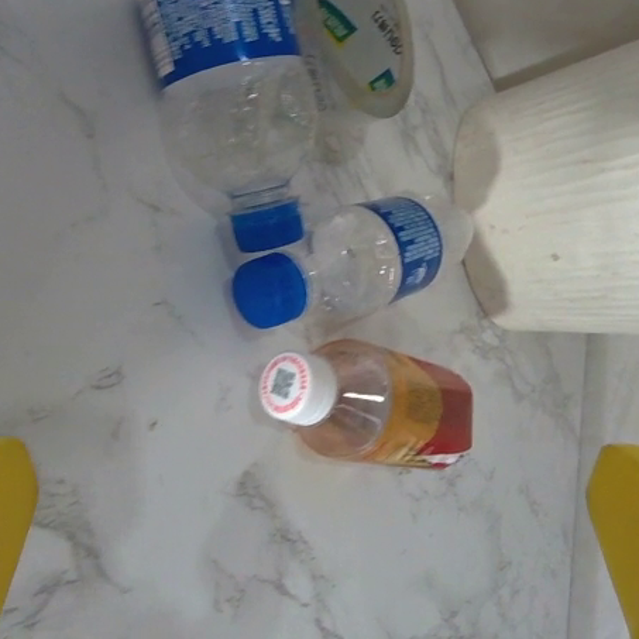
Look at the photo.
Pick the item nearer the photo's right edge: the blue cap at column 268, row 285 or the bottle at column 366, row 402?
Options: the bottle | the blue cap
the bottle
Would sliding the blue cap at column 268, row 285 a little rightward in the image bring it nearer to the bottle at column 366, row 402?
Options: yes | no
yes
